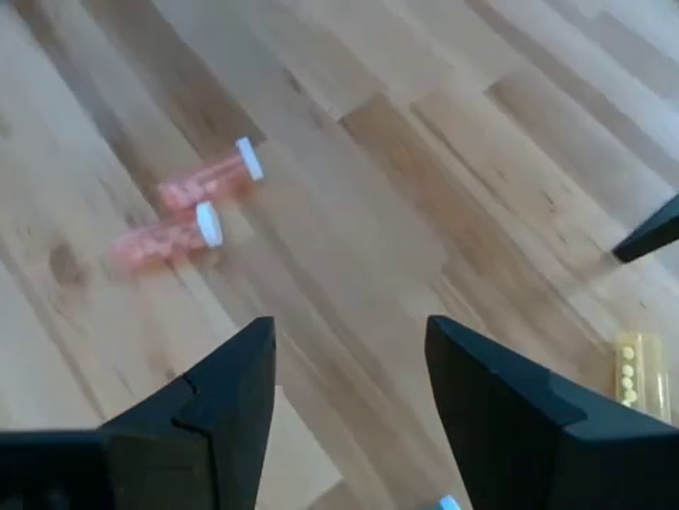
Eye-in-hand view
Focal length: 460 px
Nearer to camera: the spot at x=647, y=128, or the spot at x=549, y=364?
a: the spot at x=549, y=364
b: the spot at x=647, y=128
a
Estimate the distance between the camera and the yellow bottle at x=638, y=371.
a: 12 centimeters
b: 18 centimeters
c: 38 centimeters
d: 26 centimeters
d
Estimate the distance between the camera and the spot at x=545, y=381.
a: 7 centimeters
b: 2 centimeters
c: 4 centimeters
a
Would the spot at x=333, y=106 be farther from the viewpoint than the spot at x=290, y=438?
a: Yes
b: No
a
how far away is the yellow bottle at x=638, y=371 from the spot at x=647, y=128
a: 16 centimeters
b: 7 centimeters
a
I want to know how far the spot at x=558, y=53 is from the camera.
a: 22 centimeters
b: 15 centimeters
c: 33 centimeters
d: 49 centimeters
c
What is the depth value of the spot at x=236, y=401?
a: 7 centimeters
b: 14 centimeters
a
Any idea how far the spot at x=545, y=381 is from the spot at x=333, y=106?
a: 27 centimeters
b: 19 centimeters
a
